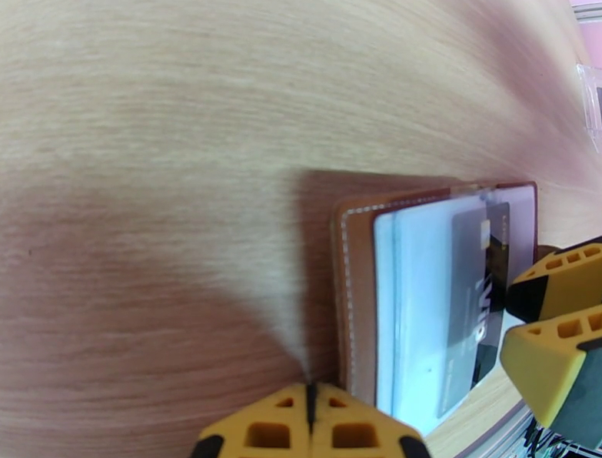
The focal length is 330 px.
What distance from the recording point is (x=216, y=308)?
0.261 ft

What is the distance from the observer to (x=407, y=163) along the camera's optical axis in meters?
0.106

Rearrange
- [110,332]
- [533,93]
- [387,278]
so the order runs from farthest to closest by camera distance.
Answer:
[533,93], [387,278], [110,332]

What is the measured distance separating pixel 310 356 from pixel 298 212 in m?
0.044

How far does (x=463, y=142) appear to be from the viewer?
12.1 centimetres

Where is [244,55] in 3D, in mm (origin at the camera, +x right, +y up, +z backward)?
(-15, 46, -77)

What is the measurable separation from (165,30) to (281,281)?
0.076 m

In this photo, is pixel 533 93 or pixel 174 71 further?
pixel 533 93

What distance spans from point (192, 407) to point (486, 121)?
166 millimetres

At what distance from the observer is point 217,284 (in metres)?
0.079

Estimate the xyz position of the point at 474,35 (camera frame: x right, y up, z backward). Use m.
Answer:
(0.090, 0.102, -0.126)

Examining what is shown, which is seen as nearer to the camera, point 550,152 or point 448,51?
point 448,51

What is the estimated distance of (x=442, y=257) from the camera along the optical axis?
0.324ft

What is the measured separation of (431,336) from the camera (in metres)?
0.101

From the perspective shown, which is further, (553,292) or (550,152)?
(550,152)

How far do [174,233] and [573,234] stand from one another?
33.6 centimetres

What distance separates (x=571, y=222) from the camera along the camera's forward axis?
21.9cm

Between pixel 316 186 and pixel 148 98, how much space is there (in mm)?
51

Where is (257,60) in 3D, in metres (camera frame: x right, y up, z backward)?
(-0.012, 0.046, -0.079)

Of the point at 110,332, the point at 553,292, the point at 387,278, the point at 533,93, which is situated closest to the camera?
the point at 110,332

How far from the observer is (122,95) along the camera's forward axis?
6.4 centimetres

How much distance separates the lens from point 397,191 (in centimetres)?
10.4
